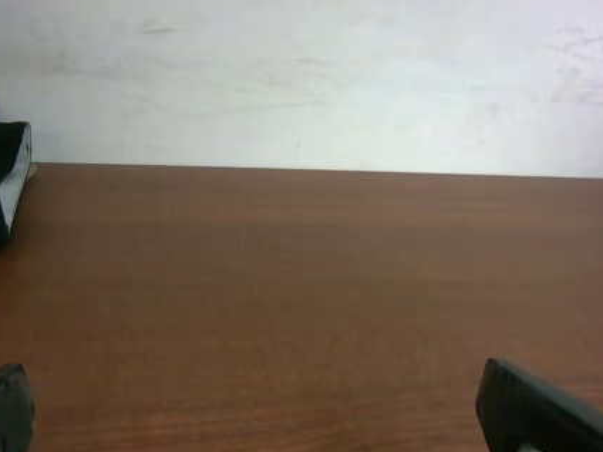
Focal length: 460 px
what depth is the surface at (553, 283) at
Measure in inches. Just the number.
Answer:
18.5
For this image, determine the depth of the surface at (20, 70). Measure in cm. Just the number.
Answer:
51.1
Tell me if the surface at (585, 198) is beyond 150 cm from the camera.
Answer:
Nope.
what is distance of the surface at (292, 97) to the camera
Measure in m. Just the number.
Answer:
0.593
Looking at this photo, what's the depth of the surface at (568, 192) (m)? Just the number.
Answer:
0.684
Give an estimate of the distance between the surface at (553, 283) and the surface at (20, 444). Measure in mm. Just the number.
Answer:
486
